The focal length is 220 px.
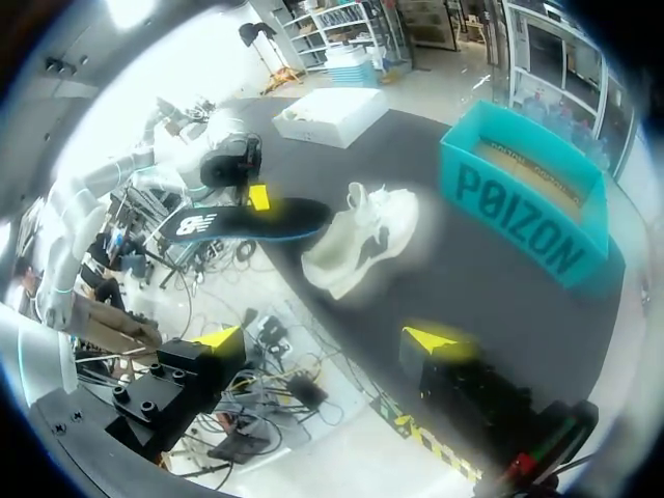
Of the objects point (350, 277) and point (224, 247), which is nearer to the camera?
point (350, 277)

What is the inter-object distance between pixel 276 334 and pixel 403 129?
1.131 metres

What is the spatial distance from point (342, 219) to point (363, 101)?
523 mm

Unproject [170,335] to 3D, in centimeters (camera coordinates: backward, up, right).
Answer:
(-164.5, -82.9, -151.7)

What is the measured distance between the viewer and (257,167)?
0.343 m

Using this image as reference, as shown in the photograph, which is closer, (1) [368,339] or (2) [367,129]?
(1) [368,339]

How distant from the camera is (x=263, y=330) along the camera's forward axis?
1146 mm

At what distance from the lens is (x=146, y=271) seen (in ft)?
7.580

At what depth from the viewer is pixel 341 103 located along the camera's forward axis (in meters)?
0.654

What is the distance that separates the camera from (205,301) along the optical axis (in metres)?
1.639

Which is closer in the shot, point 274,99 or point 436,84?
point 274,99

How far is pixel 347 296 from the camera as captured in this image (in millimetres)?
439

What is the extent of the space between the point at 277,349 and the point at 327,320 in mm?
728

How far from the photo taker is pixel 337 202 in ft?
1.849

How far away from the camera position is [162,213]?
178.3 centimetres

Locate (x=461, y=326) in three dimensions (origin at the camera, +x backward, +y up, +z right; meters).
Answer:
(-0.327, -0.137, 0.249)

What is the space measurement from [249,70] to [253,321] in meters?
4.890

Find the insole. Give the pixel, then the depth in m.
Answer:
(250,220), 0.294 m
